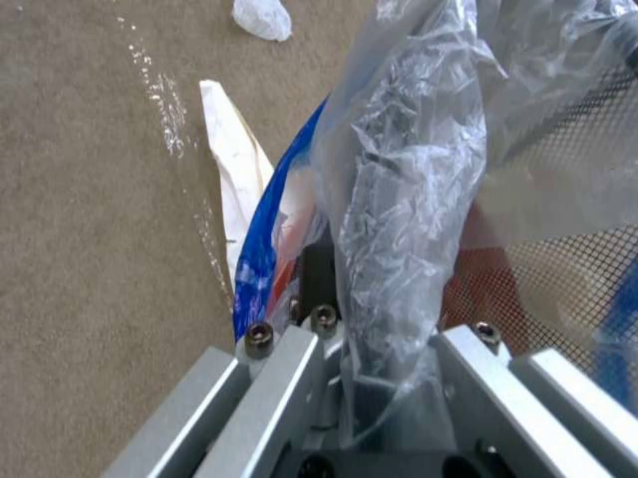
the point at x=117, y=334 vs the flat white paper located at x=232, y=172, which is further away
1. the flat white paper located at x=232, y=172
2. the point at x=117, y=334
1
Find the depth of the point at x=29, y=54.
1. 38.5 centimeters
2. 61.1 centimeters
1
From the point at x=279, y=245, how far is the flat white paper located at x=232, y=172?
1. 68.2 centimeters
2. 27.6 centimeters
3. 43.3 centimeters
2
How far is the point at x=279, y=245 from me, looking through this camera?
1. 10.6 centimeters
2. 15.0 centimeters
3. 21.3 centimeters
4. 30.1 centimeters
2
Find how much deeper the point at x=298, y=118 is than the point at x=382, y=21 in this image.
1. 9.4 centimeters
2. 19.8 centimeters
3. 87.0 centimeters
4. 41.5 centimeters
4
i need the depth for the point at x=130, y=36
1. 44.4 centimeters
2. 93.2 centimeters
3. 411.3 centimeters
4. 195.8 centimeters
1
Let me know the depth of the point at x=201, y=292.
1. 24.3 centimeters
2. 64.5 centimeters
3. 39.6 centimeters
4. 105.2 centimeters
3
